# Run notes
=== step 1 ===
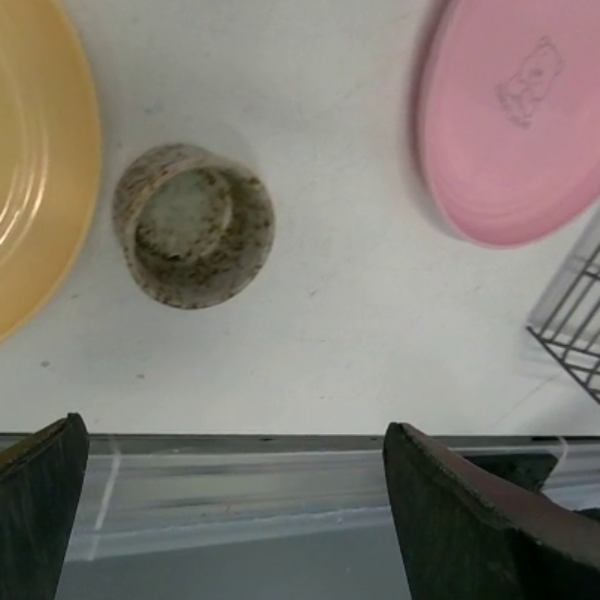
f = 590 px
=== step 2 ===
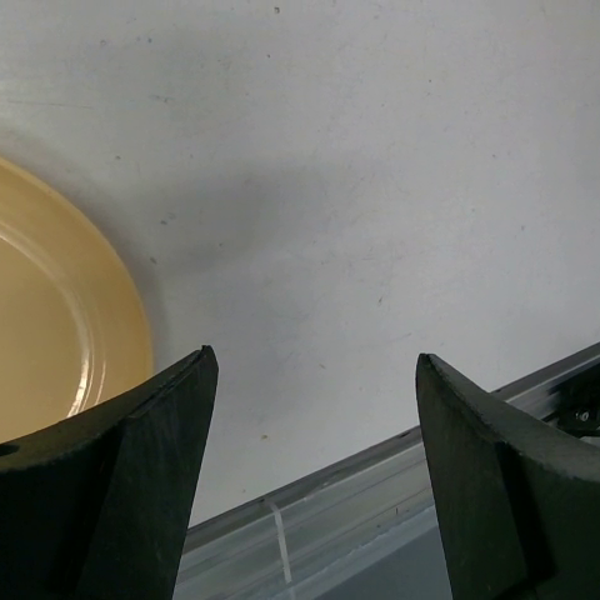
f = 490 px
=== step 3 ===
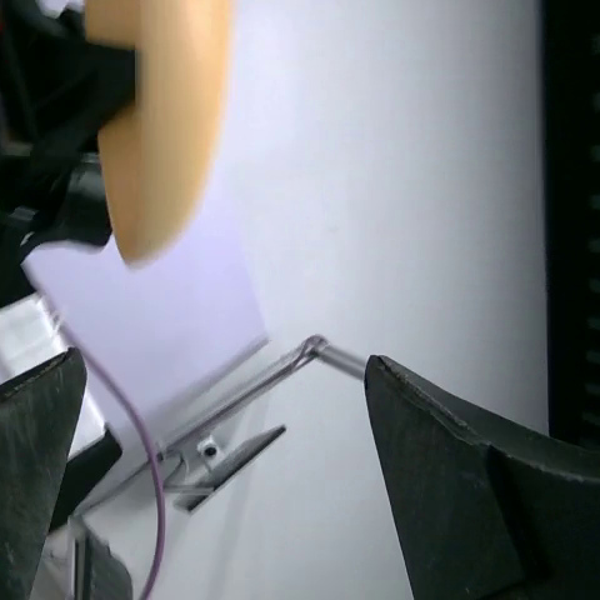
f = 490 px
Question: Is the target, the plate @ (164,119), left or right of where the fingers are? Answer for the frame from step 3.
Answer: left

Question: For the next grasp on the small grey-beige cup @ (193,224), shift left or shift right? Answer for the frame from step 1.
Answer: left

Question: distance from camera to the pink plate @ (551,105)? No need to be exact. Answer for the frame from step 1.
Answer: approx. 366 mm

